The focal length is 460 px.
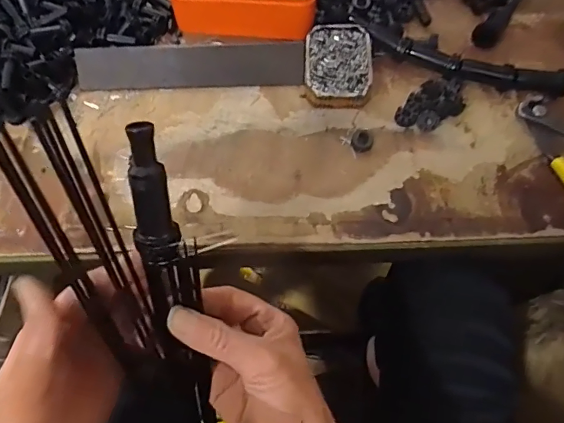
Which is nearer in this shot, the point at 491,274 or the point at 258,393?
the point at 258,393

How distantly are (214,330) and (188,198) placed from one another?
159 millimetres

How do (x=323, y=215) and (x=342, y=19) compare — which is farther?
(x=342, y=19)

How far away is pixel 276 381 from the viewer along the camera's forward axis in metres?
0.263

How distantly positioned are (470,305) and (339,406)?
2.036ft

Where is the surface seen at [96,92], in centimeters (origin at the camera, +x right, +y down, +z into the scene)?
(-18.0, -11.6, 44.5)

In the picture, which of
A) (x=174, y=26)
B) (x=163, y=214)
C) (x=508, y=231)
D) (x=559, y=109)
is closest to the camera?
(x=163, y=214)

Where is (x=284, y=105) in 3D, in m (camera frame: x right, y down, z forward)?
(0.002, -0.100, 0.440)

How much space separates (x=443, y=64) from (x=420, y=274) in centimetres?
19.7

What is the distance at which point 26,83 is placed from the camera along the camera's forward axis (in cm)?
42.0

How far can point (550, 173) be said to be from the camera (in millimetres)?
399

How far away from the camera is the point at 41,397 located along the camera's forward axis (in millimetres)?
234

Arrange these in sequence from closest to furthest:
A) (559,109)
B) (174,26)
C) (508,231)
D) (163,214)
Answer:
1. (163,214)
2. (508,231)
3. (559,109)
4. (174,26)

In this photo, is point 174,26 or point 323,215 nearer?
point 323,215

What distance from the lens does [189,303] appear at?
0.268 meters

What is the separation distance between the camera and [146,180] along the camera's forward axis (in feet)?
0.753

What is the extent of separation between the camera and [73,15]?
0.450 metres

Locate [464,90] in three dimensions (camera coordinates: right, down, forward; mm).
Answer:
(170, -113, 440)

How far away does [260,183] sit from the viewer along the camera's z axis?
406mm

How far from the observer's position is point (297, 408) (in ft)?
0.851

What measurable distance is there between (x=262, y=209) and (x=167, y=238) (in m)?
0.156

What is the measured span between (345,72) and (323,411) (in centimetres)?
29.9

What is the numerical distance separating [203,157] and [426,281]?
236 mm
